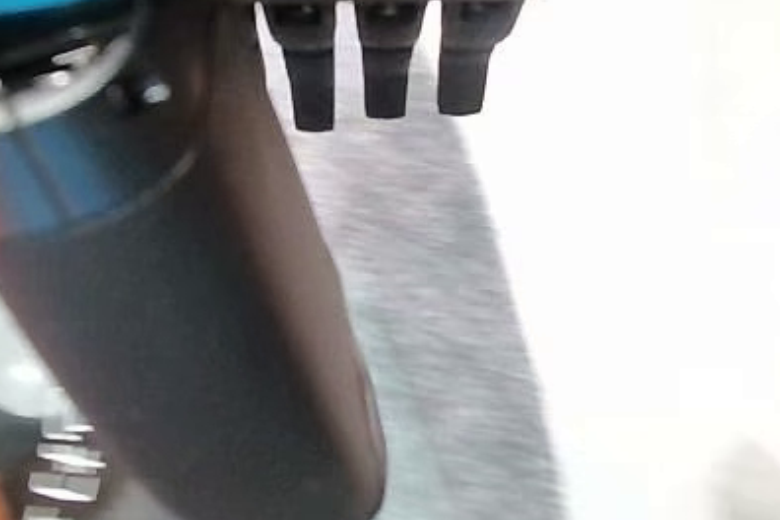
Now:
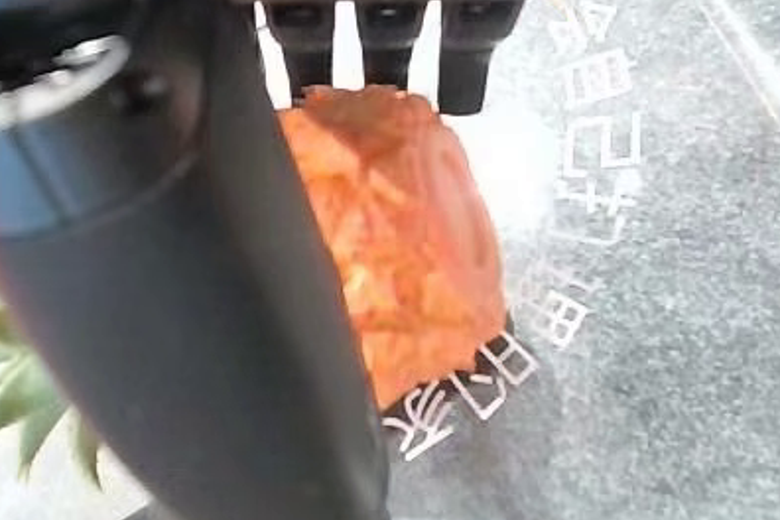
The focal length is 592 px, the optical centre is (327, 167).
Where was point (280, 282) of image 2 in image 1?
on the gripper
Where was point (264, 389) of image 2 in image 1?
on the gripper
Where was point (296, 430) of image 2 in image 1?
on the gripper
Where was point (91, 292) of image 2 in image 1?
on the gripper
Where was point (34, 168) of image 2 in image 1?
on the gripper
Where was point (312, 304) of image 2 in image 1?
on the gripper
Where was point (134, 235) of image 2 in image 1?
on the gripper
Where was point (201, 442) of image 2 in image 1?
on the gripper
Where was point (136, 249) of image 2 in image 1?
on the gripper
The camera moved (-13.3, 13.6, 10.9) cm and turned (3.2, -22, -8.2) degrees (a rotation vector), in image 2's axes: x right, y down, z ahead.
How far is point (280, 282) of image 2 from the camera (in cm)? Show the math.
In image 1: it moves with the camera, so can't triangulate
Depth by eye ≈ 6.3 cm
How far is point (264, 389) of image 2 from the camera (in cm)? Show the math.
In image 1: it moves with the camera, so can't triangulate
Depth by eye ≈ 6.4 cm
